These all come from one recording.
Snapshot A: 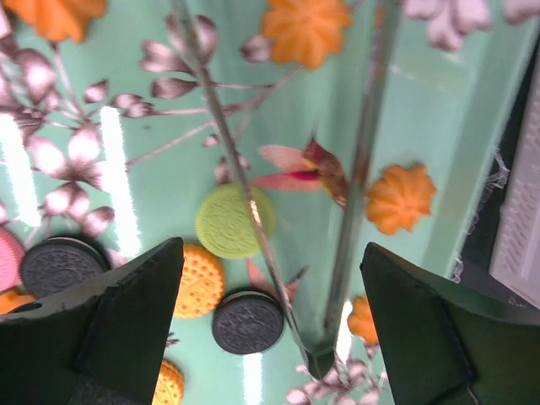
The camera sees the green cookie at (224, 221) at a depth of 18.4 centimeters.
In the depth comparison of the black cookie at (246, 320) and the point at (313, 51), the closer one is the point at (313, 51).
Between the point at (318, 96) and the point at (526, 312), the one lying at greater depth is the point at (318, 96).
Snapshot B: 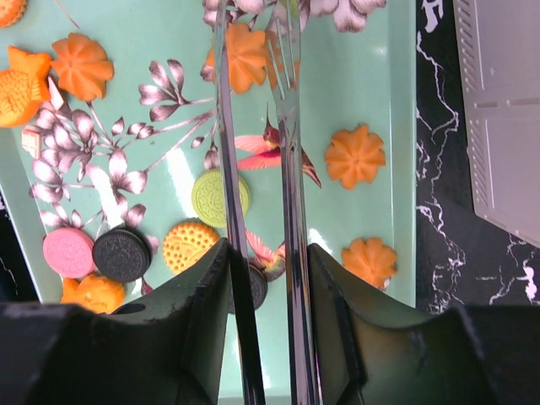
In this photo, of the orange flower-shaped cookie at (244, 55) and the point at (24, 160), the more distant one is the point at (24, 160).
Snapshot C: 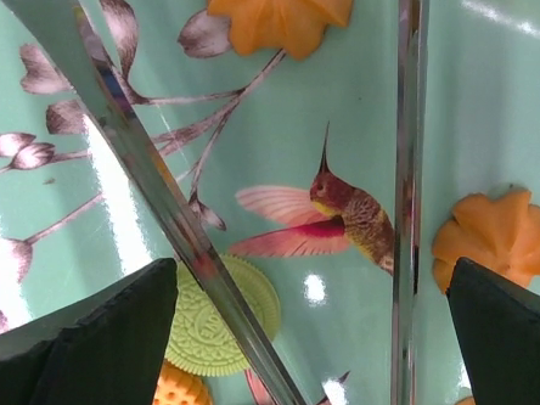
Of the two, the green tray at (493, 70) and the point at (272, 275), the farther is the point at (272, 275).
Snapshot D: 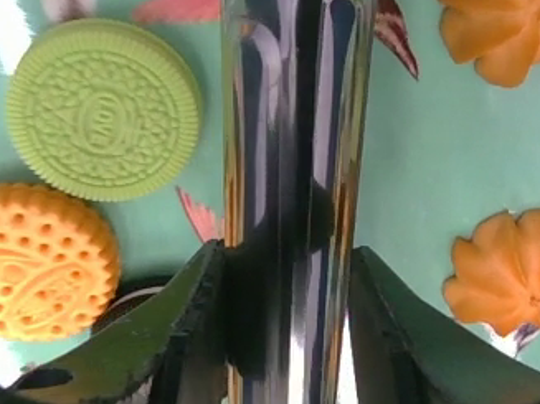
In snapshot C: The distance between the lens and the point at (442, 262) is 15.7 centimeters.
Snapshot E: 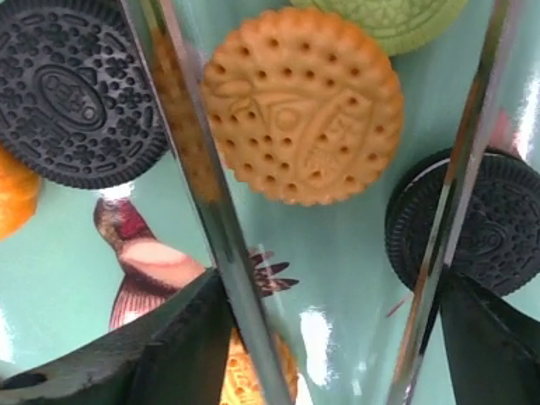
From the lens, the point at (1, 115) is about 13.4 centimeters away.
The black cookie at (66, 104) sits 13.1 centimeters from the camera.
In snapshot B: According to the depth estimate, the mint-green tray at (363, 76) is 22.1 centimeters from the camera.
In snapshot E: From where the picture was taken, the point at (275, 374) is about 16.7 centimeters away.
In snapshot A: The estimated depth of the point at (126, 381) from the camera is 9.5 centimeters.
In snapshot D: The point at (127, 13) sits 14.4 centimeters from the camera.
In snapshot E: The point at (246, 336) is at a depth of 15.6 centimeters.
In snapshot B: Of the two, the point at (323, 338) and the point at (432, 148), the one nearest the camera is the point at (323, 338).
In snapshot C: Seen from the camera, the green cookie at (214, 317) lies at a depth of 16.2 centimeters.
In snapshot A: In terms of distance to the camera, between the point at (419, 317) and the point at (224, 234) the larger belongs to the point at (224, 234).
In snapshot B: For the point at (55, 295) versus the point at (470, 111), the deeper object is the point at (55, 295).
